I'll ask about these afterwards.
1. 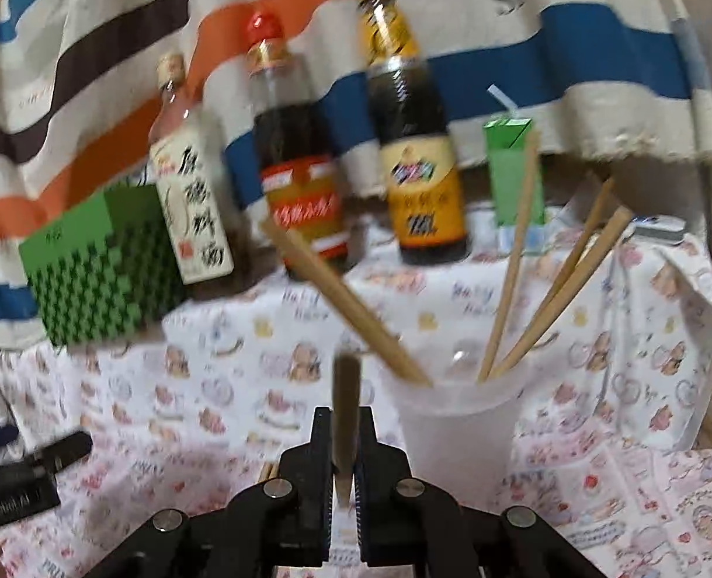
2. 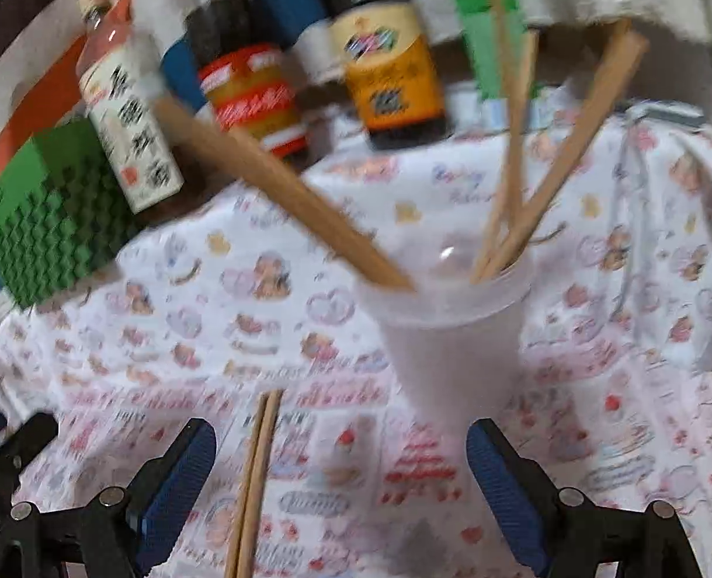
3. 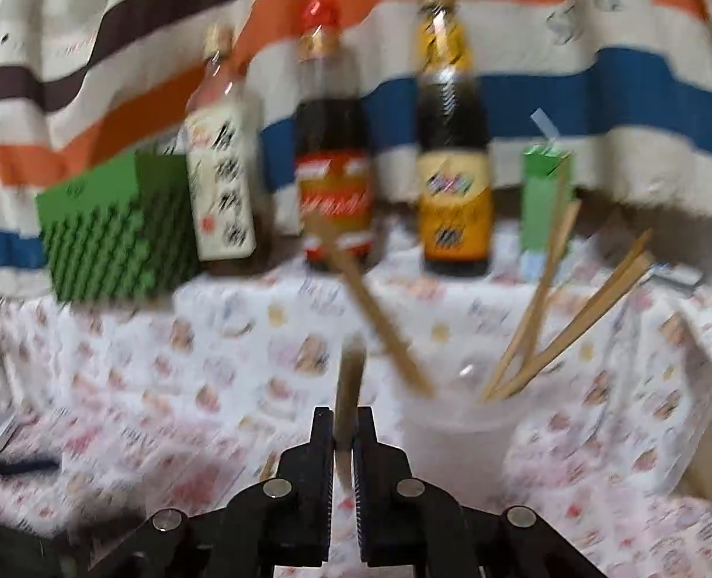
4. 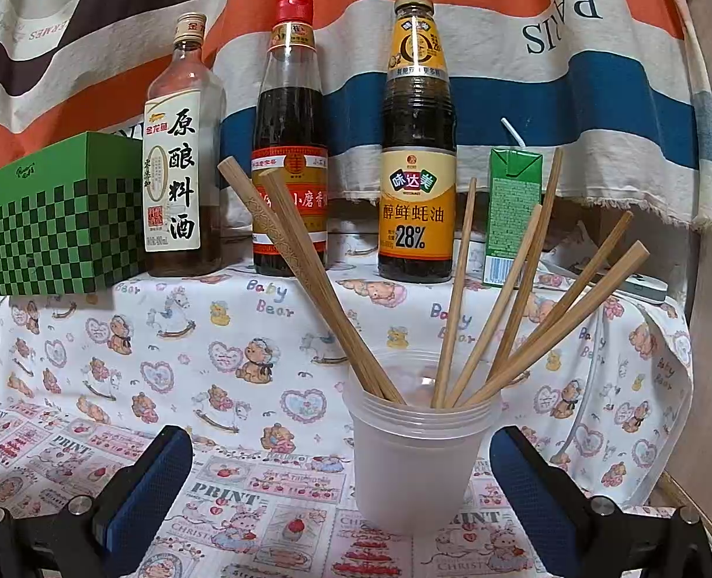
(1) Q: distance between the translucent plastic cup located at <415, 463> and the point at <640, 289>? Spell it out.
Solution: twenty-five centimetres
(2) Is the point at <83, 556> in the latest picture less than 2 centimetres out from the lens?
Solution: no
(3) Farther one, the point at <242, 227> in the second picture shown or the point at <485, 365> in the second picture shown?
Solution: the point at <242, 227> in the second picture shown
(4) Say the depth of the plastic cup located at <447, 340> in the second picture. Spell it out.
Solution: sixteen centimetres
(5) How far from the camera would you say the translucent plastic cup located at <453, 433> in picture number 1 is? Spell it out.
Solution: nineteen centimetres
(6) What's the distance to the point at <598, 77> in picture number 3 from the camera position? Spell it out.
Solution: twenty centimetres
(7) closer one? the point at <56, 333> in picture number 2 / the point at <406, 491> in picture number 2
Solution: the point at <406, 491> in picture number 2
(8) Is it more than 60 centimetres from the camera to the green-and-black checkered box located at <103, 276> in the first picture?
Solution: no
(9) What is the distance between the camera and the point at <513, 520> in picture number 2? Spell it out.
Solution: seven centimetres
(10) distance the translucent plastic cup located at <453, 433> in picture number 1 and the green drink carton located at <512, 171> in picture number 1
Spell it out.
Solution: nineteen centimetres
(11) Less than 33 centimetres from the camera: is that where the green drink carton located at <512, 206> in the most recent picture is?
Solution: yes
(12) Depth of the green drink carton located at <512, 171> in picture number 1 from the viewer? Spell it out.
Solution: twenty-four centimetres
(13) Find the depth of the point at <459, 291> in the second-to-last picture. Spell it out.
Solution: twenty-six centimetres
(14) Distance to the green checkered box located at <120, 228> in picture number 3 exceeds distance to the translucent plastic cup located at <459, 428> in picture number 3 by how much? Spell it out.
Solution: eight centimetres
